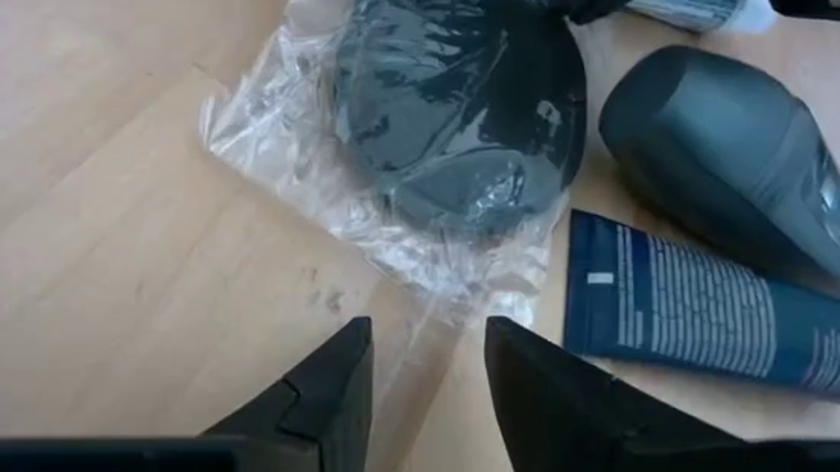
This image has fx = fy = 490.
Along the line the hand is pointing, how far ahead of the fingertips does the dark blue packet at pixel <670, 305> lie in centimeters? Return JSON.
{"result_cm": 2.0}
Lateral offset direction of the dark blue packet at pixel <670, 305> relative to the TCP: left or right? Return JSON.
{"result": "right"}
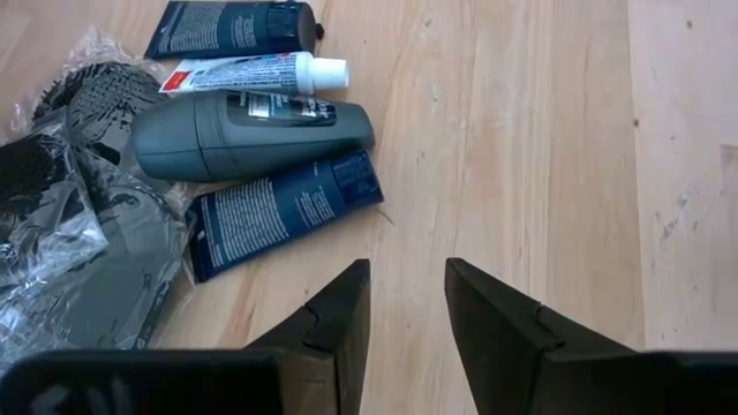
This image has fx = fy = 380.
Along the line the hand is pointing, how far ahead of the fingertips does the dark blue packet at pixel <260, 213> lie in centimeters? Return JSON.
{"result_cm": 7.1}
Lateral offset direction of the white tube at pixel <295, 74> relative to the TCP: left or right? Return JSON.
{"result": "left"}
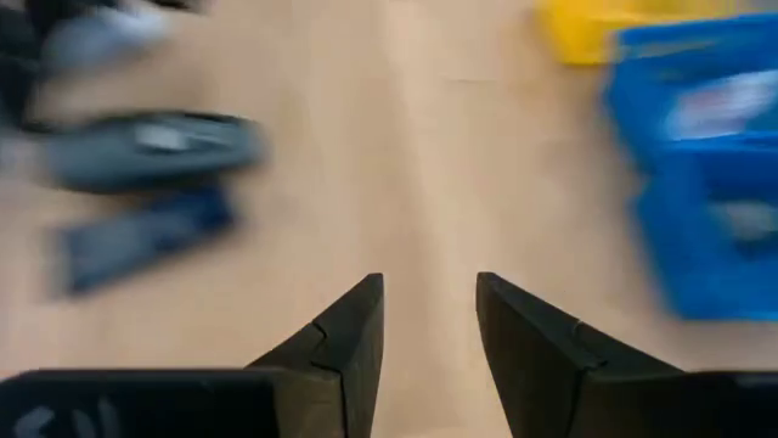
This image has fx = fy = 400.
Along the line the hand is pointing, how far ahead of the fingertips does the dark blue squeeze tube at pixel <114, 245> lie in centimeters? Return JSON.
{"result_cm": 10.1}
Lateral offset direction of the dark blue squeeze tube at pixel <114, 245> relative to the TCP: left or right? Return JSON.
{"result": "left"}
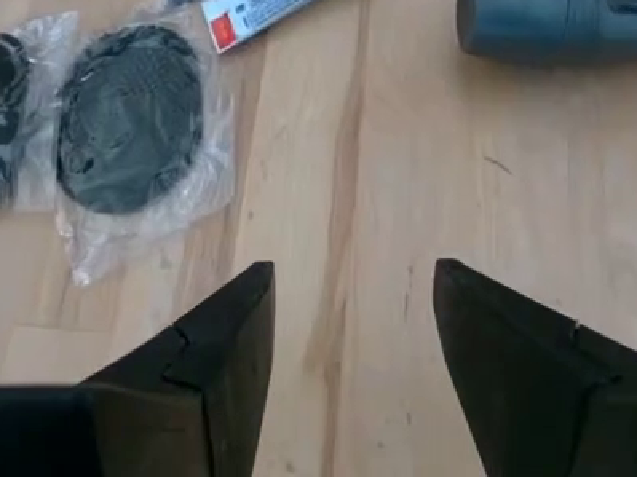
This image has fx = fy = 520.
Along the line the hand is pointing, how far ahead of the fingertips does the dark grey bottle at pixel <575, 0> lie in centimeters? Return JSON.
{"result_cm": 9.6}
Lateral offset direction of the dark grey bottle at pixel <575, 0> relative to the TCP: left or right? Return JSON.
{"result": "right"}
